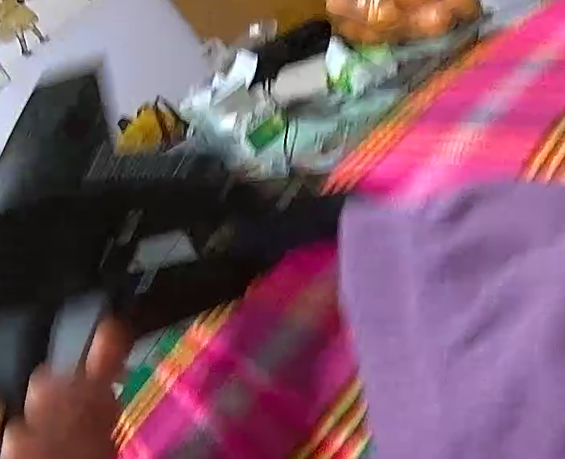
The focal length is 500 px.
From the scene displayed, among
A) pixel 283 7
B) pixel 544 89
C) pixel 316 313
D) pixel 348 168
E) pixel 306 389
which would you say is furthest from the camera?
pixel 283 7

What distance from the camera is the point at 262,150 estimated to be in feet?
2.974

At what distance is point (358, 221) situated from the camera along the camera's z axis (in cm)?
20.0

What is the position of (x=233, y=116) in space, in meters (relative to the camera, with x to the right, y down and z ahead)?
(-0.095, -0.214, 0.914)

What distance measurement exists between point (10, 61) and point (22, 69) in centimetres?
5.6

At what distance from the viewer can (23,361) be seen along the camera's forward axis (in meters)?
0.131

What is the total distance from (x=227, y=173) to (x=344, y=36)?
0.949 meters

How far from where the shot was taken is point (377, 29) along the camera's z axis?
93.4 centimetres

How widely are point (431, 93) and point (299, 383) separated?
0.268 metres

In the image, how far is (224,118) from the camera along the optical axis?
921mm

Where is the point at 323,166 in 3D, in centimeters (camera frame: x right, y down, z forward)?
(5.6, -9.0, 70.1)

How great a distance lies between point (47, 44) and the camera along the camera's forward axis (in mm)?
1461

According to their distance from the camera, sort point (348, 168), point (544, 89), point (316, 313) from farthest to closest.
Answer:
point (348, 168), point (544, 89), point (316, 313)

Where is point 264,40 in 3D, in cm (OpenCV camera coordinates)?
(-5.8, -44.6, 110.7)

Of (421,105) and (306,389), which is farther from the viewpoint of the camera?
(421,105)

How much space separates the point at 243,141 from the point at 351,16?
0.353 m

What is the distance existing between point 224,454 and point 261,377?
4.2 cm

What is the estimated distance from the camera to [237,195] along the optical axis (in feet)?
0.602

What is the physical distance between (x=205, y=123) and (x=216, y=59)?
19.6cm

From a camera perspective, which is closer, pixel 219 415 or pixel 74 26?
pixel 219 415

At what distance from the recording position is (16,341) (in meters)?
0.135

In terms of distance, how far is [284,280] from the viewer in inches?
11.24

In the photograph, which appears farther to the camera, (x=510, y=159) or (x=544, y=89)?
(x=544, y=89)
